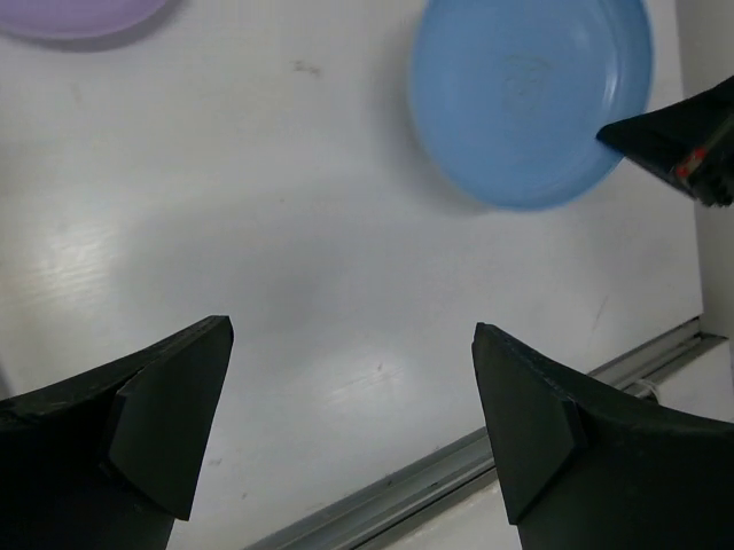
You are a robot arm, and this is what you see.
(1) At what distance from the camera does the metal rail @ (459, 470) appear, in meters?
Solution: 0.484 m.
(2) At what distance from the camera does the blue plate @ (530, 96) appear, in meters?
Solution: 0.350 m.
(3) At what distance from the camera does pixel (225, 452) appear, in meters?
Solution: 0.368 m.
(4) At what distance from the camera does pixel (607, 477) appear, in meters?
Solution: 0.065 m.
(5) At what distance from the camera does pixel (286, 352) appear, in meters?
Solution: 0.385 m.
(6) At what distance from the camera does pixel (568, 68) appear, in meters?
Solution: 0.352 m.
